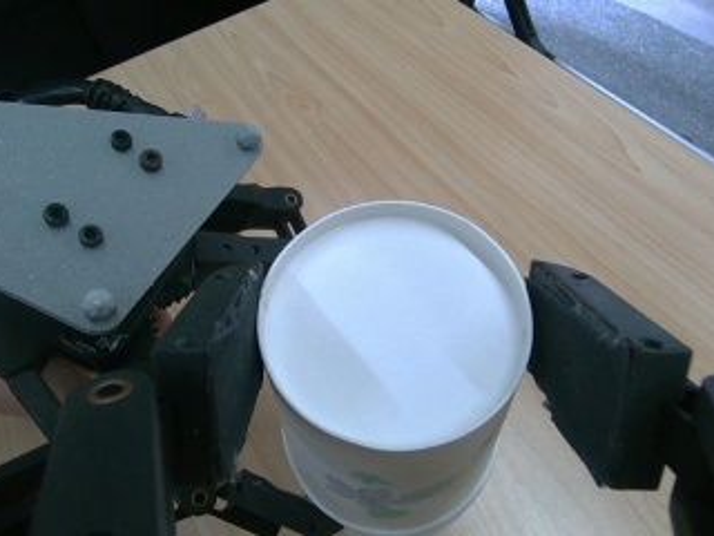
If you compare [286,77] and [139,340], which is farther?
[286,77]

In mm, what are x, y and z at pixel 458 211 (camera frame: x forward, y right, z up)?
(341, 71, 40)

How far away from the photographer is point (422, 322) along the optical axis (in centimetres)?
9.0

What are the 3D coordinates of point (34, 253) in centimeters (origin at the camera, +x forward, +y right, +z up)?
(9.8, -6.6, 0.3)

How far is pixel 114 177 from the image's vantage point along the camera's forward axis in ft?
0.35

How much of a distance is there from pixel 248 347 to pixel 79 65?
1.31 metres

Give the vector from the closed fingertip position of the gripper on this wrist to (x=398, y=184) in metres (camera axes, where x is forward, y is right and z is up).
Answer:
(0.244, 0.023, 0.068)

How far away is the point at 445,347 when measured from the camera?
0.09 metres

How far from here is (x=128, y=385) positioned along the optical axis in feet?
0.22

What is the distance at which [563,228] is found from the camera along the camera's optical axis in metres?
0.33

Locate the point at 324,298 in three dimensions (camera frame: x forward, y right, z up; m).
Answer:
(0.092, -0.006, -0.006)

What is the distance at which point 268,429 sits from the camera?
26.9 centimetres

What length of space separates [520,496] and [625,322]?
0.20m

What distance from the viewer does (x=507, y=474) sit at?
0.25 meters

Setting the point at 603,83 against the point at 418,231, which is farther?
the point at 603,83

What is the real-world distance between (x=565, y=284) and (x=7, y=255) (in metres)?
0.11

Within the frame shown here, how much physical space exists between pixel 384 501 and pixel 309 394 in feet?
0.10

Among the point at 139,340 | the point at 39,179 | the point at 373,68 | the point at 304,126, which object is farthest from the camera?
the point at 373,68

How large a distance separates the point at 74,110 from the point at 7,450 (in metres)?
0.25

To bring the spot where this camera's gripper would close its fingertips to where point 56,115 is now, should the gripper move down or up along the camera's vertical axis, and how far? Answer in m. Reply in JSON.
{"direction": "up", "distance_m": 0.040}

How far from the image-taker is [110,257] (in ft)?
0.34

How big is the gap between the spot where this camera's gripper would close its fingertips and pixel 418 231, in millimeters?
18

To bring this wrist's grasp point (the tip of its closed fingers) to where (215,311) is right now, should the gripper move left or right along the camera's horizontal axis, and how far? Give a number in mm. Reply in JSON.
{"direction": "left", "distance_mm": 30}

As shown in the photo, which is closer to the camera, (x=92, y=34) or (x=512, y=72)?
(x=512, y=72)

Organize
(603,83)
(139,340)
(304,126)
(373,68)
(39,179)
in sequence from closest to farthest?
(39,179)
(139,340)
(304,126)
(373,68)
(603,83)

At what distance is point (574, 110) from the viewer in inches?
15.23

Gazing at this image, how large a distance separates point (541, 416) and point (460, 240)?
0.20 m
